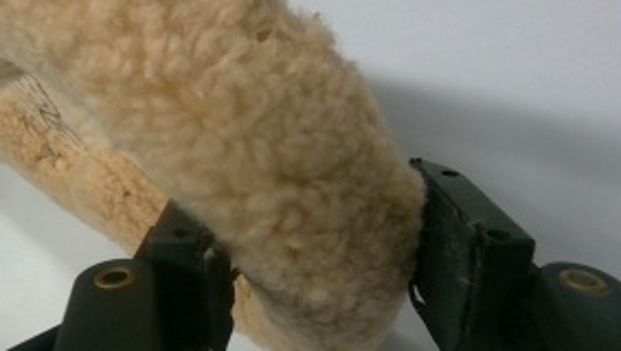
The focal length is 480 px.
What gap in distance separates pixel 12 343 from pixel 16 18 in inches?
6.80

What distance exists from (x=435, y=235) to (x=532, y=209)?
70 mm

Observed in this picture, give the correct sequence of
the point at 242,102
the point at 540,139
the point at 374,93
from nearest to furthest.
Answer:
the point at 242,102
the point at 540,139
the point at 374,93

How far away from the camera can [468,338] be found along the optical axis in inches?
3.12

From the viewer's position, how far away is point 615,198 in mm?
139

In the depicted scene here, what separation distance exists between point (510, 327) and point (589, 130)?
0.096 m

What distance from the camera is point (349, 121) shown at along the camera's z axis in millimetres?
79

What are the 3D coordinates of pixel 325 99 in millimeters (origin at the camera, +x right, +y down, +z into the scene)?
(2, -12, 77)

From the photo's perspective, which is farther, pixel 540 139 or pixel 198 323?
pixel 540 139

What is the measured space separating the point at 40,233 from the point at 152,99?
0.179 metres

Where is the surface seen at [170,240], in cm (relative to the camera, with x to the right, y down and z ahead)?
(-2.3, 1.0, 7.6)

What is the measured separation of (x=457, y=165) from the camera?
0.159 m

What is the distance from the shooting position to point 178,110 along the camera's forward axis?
73 mm

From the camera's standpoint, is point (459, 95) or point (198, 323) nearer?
point (198, 323)

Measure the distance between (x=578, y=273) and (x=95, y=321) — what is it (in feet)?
0.228

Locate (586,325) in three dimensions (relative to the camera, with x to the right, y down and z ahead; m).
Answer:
(0.035, 0.019, 0.063)

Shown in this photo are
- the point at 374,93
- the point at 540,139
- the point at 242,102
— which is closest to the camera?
the point at 242,102

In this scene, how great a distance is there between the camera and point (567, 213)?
141 millimetres

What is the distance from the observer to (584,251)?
5.34 inches

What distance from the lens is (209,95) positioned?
73 mm

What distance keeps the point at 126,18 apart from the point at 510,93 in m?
0.133

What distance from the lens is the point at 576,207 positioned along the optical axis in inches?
5.57

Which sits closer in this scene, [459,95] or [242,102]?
[242,102]
